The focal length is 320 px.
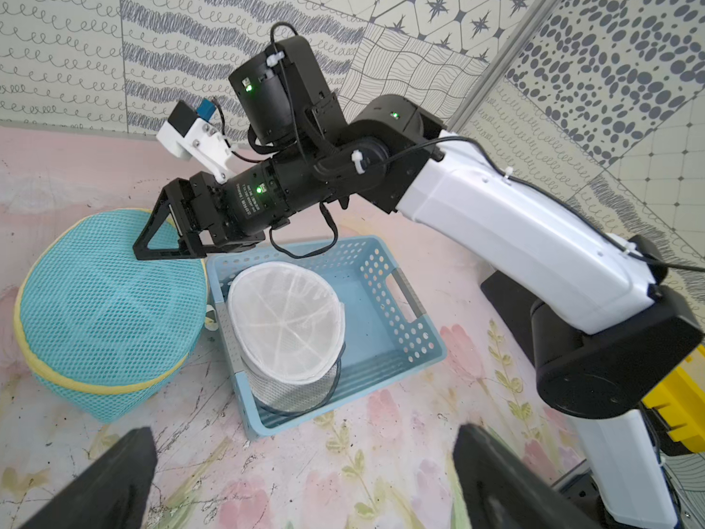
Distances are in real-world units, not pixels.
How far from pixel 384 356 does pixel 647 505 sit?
0.300 meters

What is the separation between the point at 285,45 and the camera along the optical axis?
22.9 cm

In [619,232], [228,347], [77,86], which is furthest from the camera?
[619,232]

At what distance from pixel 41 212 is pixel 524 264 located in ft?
1.888

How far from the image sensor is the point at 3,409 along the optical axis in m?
0.271

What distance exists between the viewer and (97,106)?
0.498 m

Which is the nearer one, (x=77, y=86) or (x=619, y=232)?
(x=77, y=86)

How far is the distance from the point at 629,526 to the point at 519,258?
0.351 meters

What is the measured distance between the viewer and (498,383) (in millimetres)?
619

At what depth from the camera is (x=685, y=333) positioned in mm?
237

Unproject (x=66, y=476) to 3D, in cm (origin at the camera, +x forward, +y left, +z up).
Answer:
(27.1, 27.5, -19.1)

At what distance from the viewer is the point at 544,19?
774 millimetres

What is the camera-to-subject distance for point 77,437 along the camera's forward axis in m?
0.290

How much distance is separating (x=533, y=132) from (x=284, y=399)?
783 mm

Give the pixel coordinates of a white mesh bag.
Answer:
(284, 322)

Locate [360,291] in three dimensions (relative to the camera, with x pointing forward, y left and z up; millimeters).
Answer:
(585, -9, -45)

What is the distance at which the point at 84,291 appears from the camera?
269 mm

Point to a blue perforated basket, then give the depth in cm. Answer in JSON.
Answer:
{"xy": [423, 327], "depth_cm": 50.6}

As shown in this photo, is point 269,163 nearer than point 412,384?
Yes
